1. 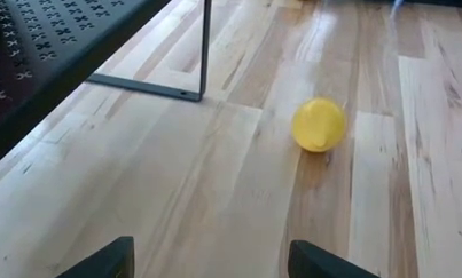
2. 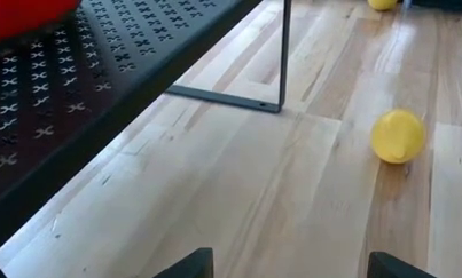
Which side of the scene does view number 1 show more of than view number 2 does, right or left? right
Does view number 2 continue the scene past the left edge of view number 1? yes
